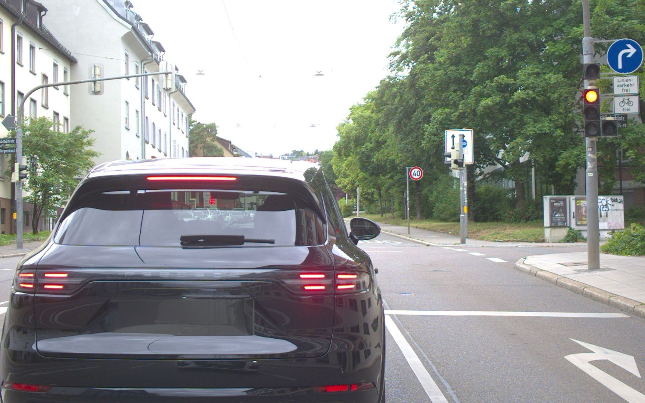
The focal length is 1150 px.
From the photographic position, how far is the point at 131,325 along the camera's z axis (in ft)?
16.3

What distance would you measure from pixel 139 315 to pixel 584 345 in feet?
22.8

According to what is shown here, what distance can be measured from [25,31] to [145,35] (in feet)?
50.8

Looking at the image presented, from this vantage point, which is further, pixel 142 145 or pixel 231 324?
pixel 142 145

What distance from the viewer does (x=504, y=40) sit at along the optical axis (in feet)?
149

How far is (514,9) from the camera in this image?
4074 centimetres

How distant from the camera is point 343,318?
5.33m

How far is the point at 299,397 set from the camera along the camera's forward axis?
537 centimetres

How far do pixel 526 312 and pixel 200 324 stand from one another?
9.61 m

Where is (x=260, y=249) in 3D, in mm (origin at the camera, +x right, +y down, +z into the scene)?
(-283, 247, 5466)

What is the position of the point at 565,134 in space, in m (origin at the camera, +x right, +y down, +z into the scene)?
(8.51, -2.17, 40.00)

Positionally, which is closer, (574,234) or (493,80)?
(574,234)

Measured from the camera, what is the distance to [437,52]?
2038 inches

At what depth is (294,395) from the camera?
17.4 feet

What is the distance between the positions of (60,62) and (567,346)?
55.0 meters

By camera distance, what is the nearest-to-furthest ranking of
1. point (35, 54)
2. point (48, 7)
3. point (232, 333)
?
point (232, 333) < point (35, 54) < point (48, 7)

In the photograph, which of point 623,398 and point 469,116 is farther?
point 469,116

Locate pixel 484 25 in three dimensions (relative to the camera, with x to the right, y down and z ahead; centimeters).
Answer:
(623, -647, 4365)

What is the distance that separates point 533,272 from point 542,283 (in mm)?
2038

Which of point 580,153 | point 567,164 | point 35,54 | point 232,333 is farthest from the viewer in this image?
point 35,54

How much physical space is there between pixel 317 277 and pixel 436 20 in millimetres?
49176

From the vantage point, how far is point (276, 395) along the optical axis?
533 centimetres

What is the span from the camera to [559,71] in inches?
1633
